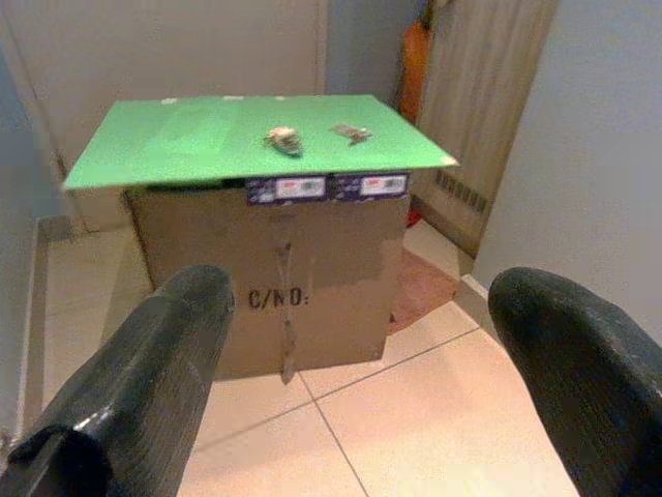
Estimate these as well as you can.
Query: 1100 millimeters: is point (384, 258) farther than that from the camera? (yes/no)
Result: No
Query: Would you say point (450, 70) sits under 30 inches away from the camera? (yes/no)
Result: No
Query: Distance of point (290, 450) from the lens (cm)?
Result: Looks like 85.3 centimeters.
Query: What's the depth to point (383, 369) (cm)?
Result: Approximately 101.6 centimeters.
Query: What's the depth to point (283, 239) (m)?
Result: 0.776 meters.
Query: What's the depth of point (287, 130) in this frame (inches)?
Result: The camera is 28.5 inches from point (287, 130).
